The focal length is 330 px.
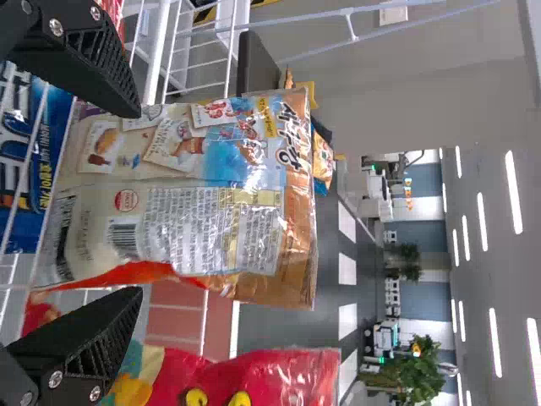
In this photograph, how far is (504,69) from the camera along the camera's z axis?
1.259m

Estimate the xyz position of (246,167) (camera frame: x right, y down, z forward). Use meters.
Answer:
(-0.018, -0.022, 0.222)

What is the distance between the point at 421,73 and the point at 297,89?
4.159 feet

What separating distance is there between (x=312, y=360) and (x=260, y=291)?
58mm

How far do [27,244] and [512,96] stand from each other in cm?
173.9

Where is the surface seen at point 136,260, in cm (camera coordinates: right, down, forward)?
(-8.8, 3.8, 21.3)

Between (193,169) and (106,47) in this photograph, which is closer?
(106,47)

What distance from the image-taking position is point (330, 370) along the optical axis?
0.735ft

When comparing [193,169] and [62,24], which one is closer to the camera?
[62,24]

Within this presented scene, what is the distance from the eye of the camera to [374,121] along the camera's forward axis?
166.6 centimetres

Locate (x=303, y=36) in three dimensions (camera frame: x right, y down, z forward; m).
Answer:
(0.140, -0.780, 1.571)

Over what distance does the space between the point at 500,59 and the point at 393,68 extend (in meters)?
0.373

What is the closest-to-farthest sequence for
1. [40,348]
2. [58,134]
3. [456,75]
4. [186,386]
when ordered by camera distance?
1. [40,348]
2. [186,386]
3. [58,134]
4. [456,75]

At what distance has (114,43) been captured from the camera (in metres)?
0.129

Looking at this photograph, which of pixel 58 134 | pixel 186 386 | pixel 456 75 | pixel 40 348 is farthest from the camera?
pixel 456 75

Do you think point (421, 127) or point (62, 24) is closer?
point (62, 24)

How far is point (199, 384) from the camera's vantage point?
0.689ft

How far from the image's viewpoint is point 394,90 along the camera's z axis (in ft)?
4.672

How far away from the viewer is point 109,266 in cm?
21.4

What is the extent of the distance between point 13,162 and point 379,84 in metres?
1.365

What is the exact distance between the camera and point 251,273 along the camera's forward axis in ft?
0.746

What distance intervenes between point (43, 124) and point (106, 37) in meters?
0.213

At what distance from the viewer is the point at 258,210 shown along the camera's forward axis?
218mm
